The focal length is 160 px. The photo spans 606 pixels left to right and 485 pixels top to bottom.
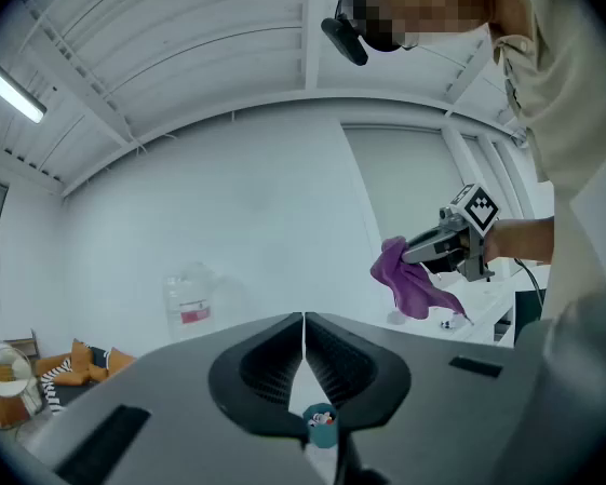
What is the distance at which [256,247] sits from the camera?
1.071m

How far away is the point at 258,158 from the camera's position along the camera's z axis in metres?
1.161

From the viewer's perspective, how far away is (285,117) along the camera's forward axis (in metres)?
1.227

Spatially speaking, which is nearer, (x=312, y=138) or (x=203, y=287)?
(x=203, y=287)

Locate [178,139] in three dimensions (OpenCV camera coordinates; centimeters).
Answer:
(-120.3, -97.0, 116.8)

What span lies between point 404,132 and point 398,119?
0.573ft

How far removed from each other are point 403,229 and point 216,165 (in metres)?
1.623

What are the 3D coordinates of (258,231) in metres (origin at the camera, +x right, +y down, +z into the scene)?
(-0.302, -0.072, 1.087)

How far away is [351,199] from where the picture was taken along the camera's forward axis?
1146 millimetres

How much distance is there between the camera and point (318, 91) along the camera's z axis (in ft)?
3.423

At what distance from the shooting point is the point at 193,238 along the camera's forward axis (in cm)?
106.2

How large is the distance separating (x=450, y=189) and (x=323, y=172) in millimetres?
1419

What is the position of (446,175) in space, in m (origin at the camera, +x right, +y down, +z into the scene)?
(1.564, -0.701, 1.343)

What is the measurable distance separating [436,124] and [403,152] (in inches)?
30.14

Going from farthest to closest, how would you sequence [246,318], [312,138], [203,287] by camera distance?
[312,138]
[246,318]
[203,287]

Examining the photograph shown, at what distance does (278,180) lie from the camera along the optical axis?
1.143 metres

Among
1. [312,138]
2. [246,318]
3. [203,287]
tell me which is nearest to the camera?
[203,287]

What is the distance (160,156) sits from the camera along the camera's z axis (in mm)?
1142

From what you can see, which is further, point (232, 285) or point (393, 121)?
point (393, 121)

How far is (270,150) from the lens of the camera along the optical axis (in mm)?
1175

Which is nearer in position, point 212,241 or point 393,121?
point 212,241

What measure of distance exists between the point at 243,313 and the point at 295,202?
2.751 feet

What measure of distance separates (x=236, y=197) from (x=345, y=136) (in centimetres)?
105.1
